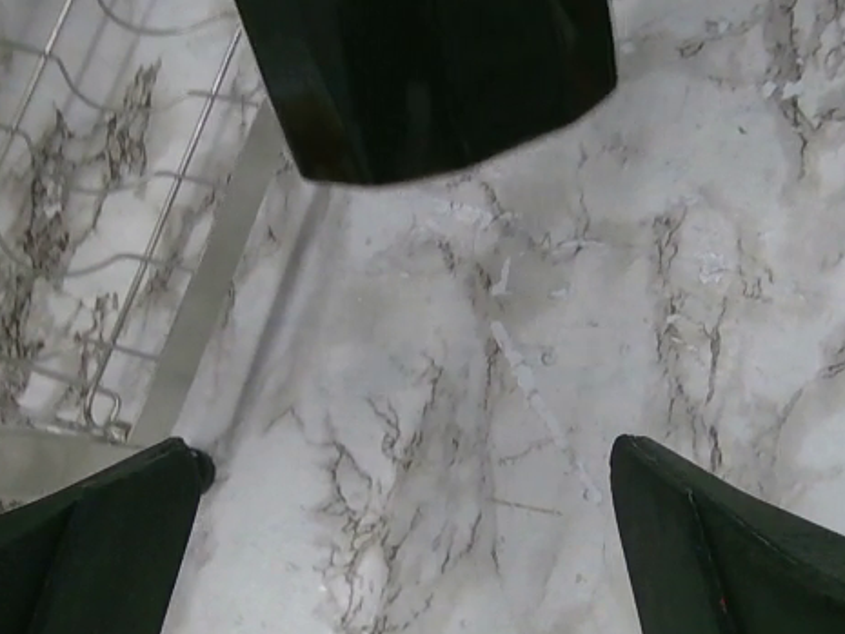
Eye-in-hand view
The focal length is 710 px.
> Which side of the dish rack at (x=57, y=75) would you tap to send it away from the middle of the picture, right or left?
Right
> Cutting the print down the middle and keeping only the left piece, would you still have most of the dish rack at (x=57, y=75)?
Yes
